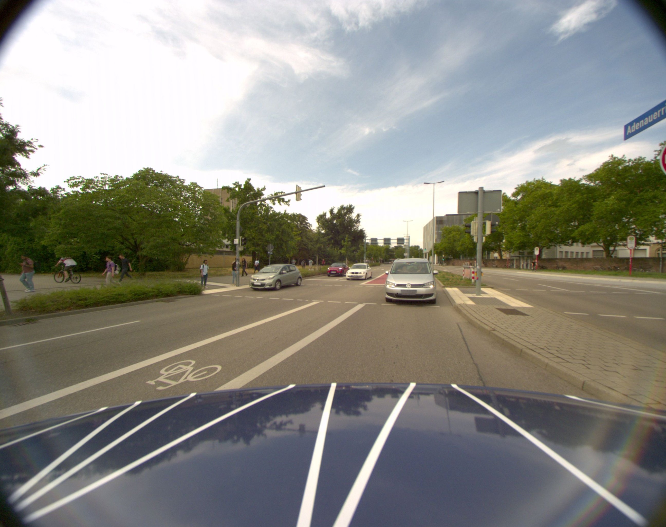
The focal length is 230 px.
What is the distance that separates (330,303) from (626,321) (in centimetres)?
855

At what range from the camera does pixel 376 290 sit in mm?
13097

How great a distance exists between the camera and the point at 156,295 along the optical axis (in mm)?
10202

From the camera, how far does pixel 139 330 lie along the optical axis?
6.04m

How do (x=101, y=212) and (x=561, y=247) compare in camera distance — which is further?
(x=561, y=247)

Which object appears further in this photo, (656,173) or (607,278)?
(607,278)

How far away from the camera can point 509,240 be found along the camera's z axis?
45.6 meters

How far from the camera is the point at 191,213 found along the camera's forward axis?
51.7ft

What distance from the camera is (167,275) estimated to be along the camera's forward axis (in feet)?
64.3

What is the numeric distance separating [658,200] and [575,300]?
3723cm

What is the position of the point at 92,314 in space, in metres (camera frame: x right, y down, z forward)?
(-8.07, 1.59, 7.79)

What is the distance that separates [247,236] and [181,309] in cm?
2051

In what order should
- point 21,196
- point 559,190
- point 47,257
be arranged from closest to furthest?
point 21,196
point 47,257
point 559,190

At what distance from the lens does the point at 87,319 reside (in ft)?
23.9

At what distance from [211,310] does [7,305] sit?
531 cm

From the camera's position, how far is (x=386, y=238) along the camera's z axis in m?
59.1

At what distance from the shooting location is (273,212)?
3441 centimetres

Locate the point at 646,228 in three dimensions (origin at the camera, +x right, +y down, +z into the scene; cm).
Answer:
(3948, -470, 2955)

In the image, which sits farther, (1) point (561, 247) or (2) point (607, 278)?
(1) point (561, 247)

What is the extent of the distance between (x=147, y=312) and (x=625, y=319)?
14720 millimetres

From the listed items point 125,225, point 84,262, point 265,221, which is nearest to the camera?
point 125,225

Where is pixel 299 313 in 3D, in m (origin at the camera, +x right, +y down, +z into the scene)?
(-1.16, 1.59, 7.81)

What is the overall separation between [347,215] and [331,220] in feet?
19.4
